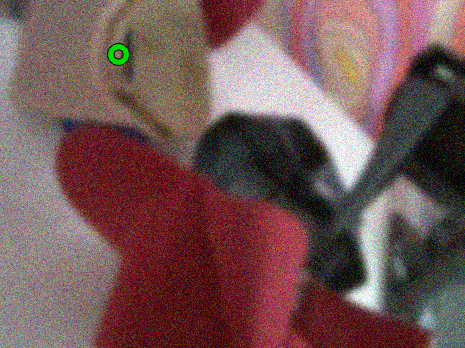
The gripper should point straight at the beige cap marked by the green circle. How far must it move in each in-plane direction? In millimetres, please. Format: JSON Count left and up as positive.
{"left_mm": 147, "up_mm": 40}

